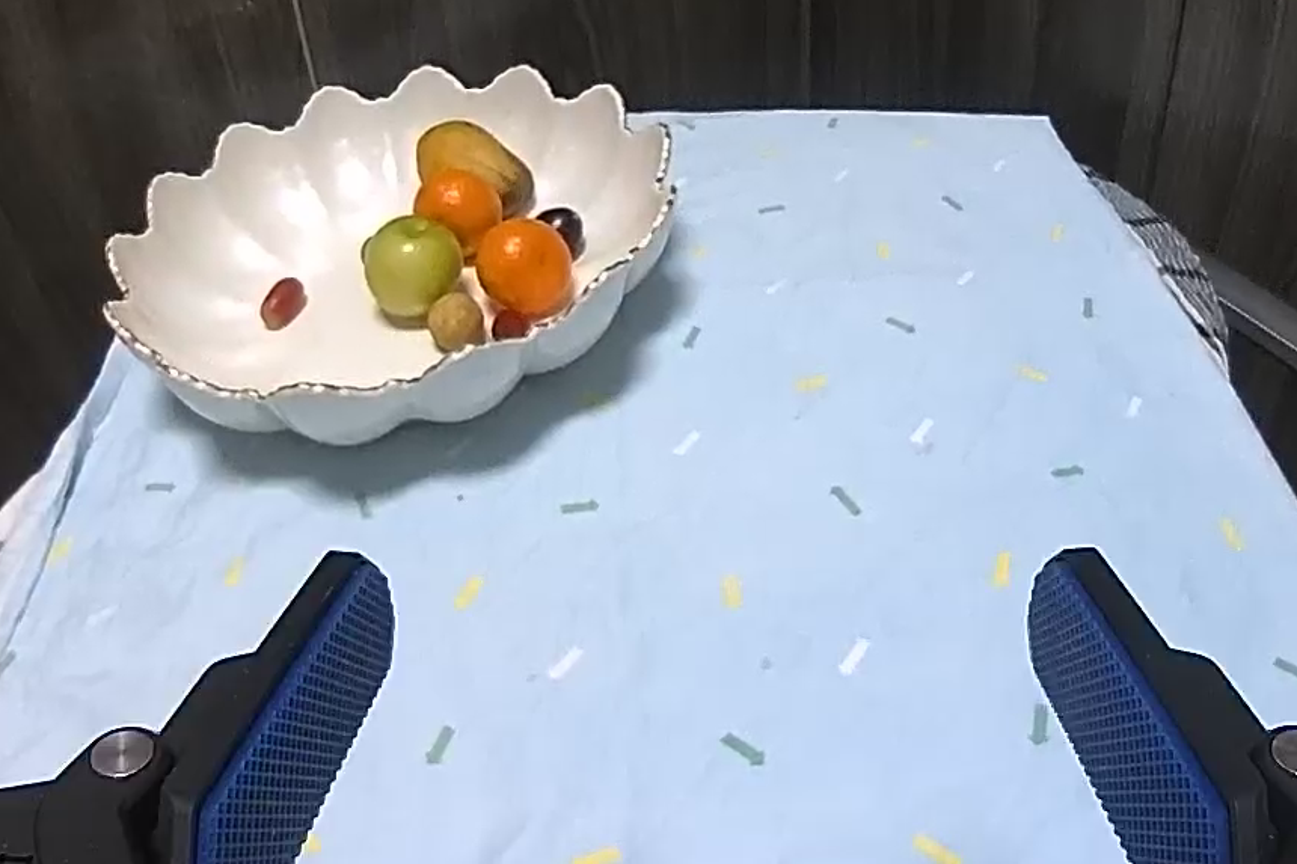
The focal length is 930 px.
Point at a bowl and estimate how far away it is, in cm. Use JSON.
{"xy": [281, 201], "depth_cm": 49.3}
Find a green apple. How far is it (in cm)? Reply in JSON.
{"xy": [406, 263], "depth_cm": 41.3}
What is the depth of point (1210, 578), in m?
0.293
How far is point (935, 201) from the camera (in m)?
0.512
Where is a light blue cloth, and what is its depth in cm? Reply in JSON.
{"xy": [901, 364], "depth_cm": 40.7}
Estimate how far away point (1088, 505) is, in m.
0.330
